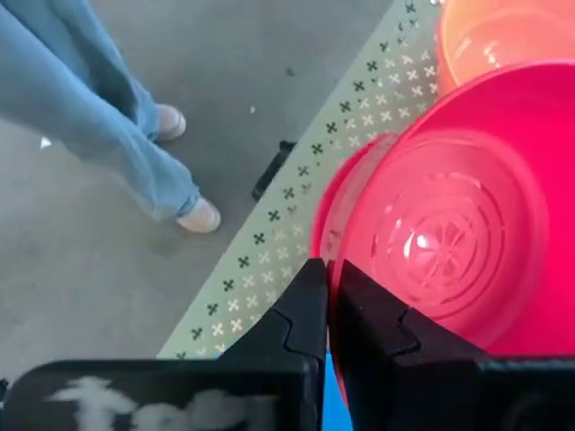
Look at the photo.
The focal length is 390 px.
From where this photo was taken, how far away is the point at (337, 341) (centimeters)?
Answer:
9.3
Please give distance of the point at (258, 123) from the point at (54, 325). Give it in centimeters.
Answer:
86.3
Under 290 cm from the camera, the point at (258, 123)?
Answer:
Yes.
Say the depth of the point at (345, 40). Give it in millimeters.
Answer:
1270
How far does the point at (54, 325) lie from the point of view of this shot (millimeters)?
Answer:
1179
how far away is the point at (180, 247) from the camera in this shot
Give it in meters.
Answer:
1.186
